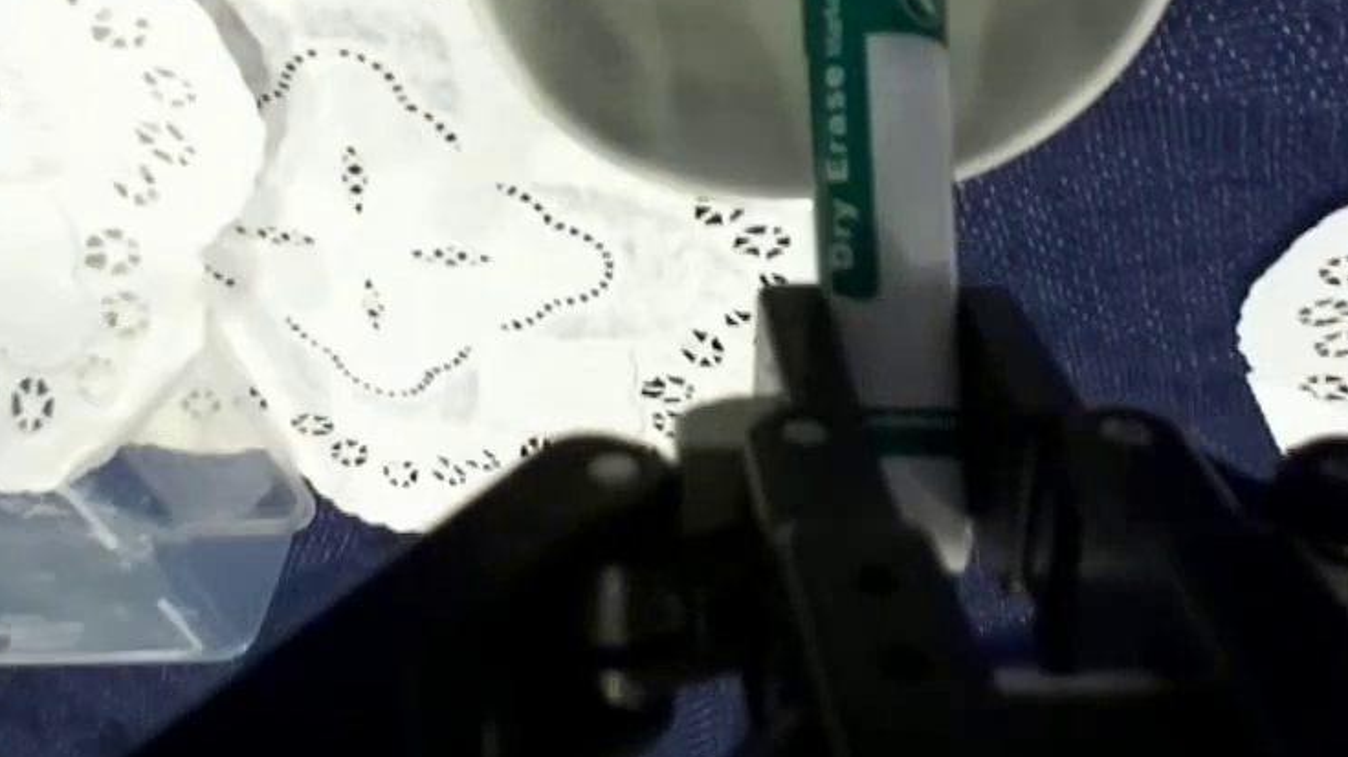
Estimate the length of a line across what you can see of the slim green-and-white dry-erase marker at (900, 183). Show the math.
Physical size ≈ 1.7 cm
Edges: (814, 188), (953, 181)
Size in pixels = √((953 - 814)² + (188 - 181)²) = 139 px
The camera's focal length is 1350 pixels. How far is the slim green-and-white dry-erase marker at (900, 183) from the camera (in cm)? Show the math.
Depth = focal length · physical size / size in pixels = 1350 · 1.7 / 139 = 16.5 cm
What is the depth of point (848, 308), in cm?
15.9
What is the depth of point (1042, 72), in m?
0.193
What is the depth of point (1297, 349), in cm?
35.9
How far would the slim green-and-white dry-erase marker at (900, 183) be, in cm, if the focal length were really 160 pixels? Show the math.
Depth = focal length · physical size / size in pixels = 160 · 1.7 / 139 = 2.0 cm
